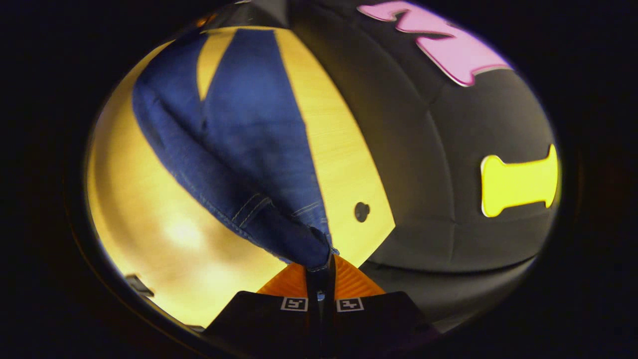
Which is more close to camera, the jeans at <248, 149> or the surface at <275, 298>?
the surface at <275, 298>
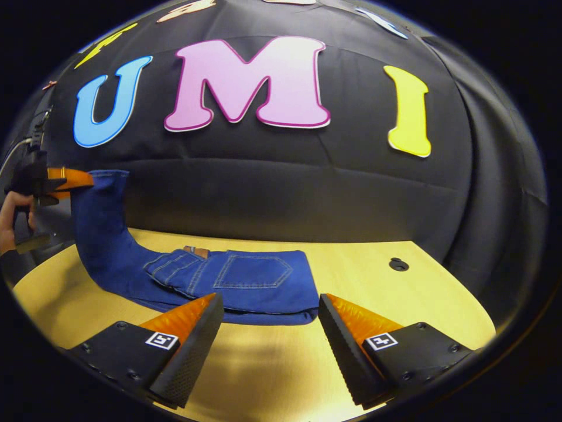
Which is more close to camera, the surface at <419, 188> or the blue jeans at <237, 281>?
the blue jeans at <237, 281>
